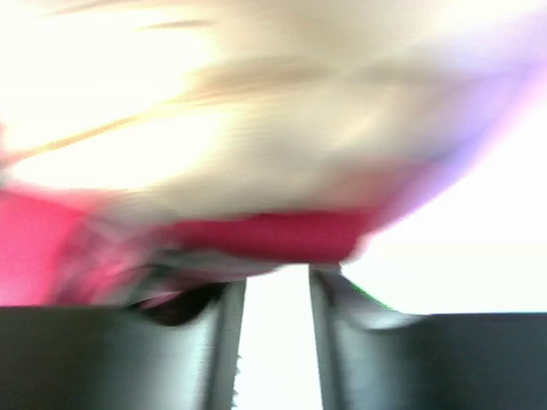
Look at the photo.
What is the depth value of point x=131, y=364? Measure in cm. 4.2 cm
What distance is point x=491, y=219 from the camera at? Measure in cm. 27.5 cm
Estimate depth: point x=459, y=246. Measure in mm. 291 mm
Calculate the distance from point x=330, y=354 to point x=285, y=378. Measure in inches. 13.3 in
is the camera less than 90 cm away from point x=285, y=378 yes
